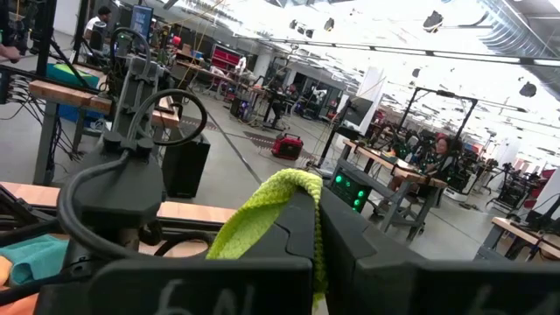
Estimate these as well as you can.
From the camera's point of view, is the spot at pixel (16, 255) or the spot at pixel (128, 219) farther away?

spot at pixel (16, 255)

Is the spot at pixel (309, 38) less than 4 metres away from where the picture was taken?

no

For this image, is the camera closer to the spot at pixel (43, 204) or not, when compared with the spot at pixel (353, 82)?

yes

Is the camera closer to the spot at pixel (290, 38) than to the spot at pixel (456, 154)?

no

